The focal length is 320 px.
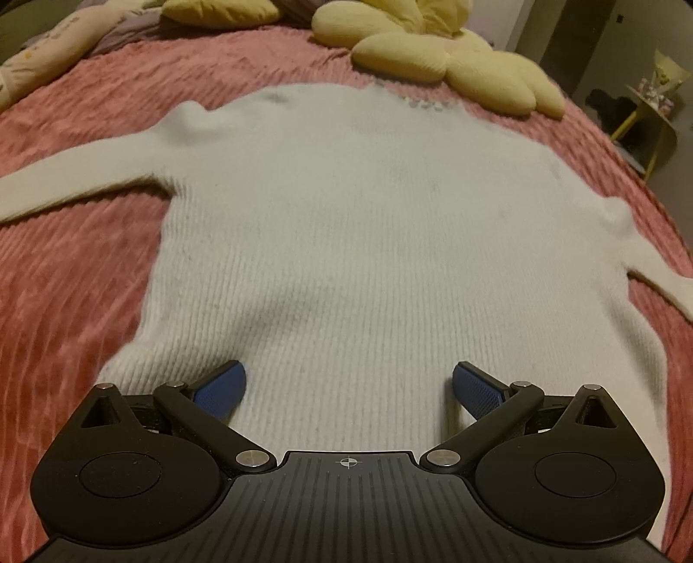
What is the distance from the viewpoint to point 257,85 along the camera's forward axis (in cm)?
34.1

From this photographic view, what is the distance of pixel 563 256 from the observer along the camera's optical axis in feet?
0.764

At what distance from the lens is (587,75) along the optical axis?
6.791ft

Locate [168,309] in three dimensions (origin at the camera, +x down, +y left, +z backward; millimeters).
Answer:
(10, 81, -131)

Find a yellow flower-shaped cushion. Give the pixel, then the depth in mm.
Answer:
(455,56), 436 mm

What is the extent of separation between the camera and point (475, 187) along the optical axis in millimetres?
261

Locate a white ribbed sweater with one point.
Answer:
[368, 242]

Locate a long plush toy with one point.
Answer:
(39,65)

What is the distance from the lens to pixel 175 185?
0.191m

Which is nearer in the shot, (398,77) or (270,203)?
(270,203)

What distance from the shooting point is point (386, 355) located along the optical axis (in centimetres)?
15.6

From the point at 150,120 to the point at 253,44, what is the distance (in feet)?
1.089

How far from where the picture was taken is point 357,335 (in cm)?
15.9

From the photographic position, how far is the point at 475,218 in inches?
9.26

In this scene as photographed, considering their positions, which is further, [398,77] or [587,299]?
[398,77]

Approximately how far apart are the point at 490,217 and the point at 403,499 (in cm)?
23.8

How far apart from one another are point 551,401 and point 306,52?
1.956ft

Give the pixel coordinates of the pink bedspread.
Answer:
[65,282]

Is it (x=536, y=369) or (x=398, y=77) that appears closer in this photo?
(x=536, y=369)

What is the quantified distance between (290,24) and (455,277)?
0.749 metres

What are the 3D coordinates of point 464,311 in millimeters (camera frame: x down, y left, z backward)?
(14, -68, -181)
